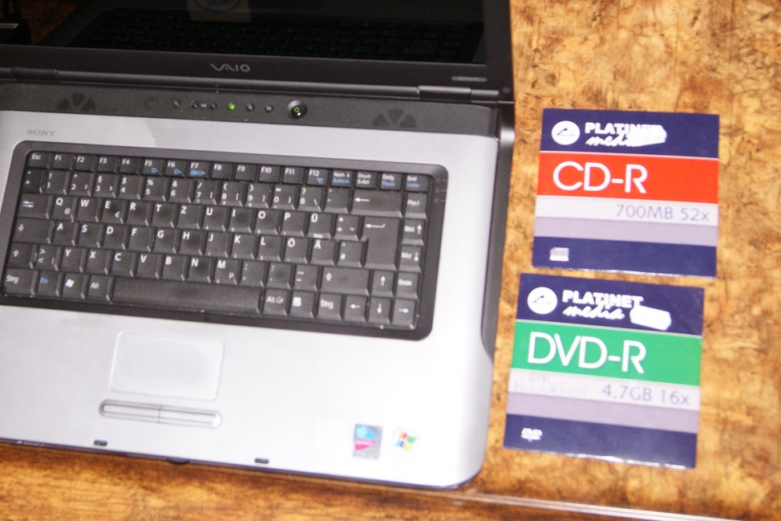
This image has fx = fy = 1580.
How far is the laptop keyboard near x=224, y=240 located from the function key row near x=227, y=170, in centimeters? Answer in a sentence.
A straight line from the laptop keyboard near x=224, y=240 to the function key row near x=227, y=170 would be 4.7 centimeters long.

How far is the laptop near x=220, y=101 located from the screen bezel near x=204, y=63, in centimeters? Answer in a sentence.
A straight line from the laptop near x=220, y=101 to the screen bezel near x=204, y=63 would be 2.7 centimeters long.

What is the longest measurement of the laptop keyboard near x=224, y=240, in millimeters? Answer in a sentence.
From one end to the other, the laptop keyboard near x=224, y=240 is roughly 266 millimeters.

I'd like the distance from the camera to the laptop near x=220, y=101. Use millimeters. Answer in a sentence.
The range from the camera to the laptop near x=220, y=101 is 1045 millimeters.

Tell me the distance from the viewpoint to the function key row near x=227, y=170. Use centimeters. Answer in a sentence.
The function key row near x=227, y=170 is at a depth of 101.7 centimeters.

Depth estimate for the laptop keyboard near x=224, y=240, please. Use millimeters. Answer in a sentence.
The laptop keyboard near x=224, y=240 appears at a camera distance of 997 millimeters.

